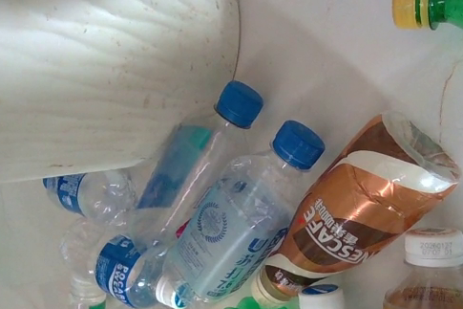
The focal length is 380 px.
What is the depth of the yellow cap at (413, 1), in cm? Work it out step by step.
True span ≈ 1.7 cm
Endpoints: (392, 1), (427, 1)
Apparent span = 427 - 392 = 35 px
Distance from the camera = focal length · true span / apparent span = 380 · 1.7 / 35 = 18.5 cm
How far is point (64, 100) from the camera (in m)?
0.203
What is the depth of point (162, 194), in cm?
29.9
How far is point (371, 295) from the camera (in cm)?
26.2
